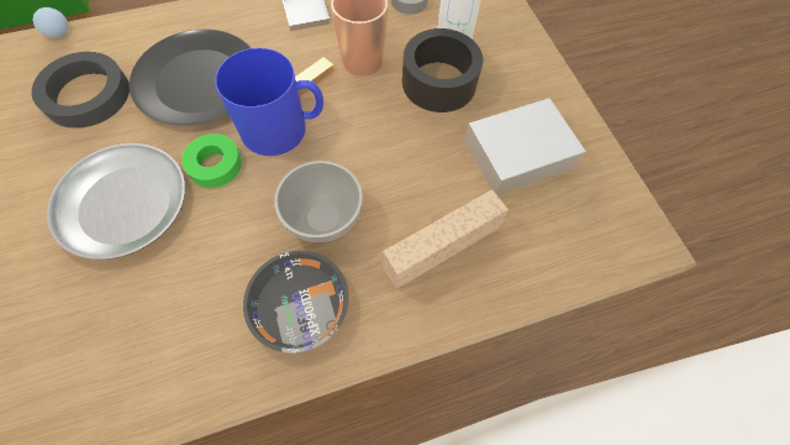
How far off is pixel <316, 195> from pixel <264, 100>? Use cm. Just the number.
16.4
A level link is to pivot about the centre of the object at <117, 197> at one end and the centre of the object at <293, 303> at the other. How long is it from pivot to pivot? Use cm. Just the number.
24.8
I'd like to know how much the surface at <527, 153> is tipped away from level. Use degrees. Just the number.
0
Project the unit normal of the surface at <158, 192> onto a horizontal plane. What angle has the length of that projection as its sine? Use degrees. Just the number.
0
